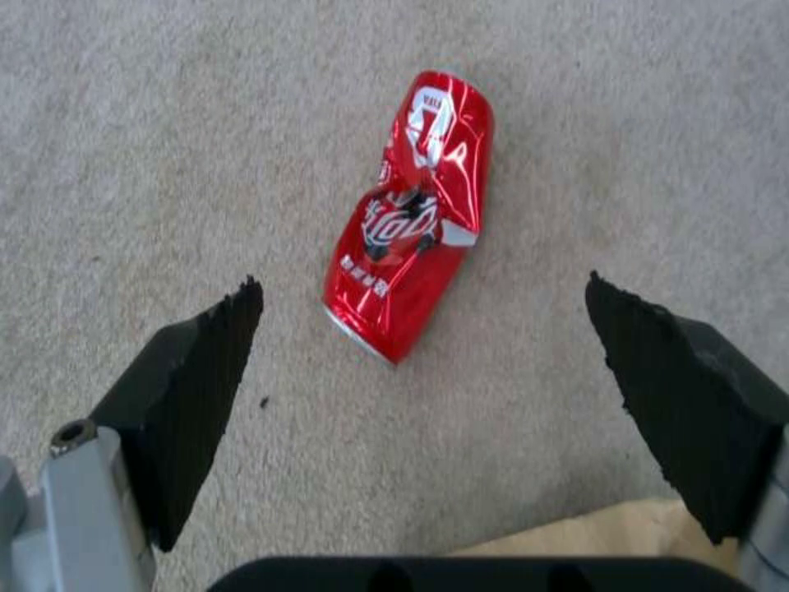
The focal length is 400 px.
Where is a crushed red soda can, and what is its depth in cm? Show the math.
Position in the image: (412, 228)
Edge pixels: (366, 193), (474, 242)
Apparent span = √((474 - 366)² + (242 - 193)²) = 119 px
Real span ≈ 6.2 cm
Depth = focal length · real span / apparent span = 400 · 6.2 / 119 = 20.8 cm
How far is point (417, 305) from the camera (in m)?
0.206
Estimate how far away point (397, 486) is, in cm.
21.6
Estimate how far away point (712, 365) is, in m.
0.081
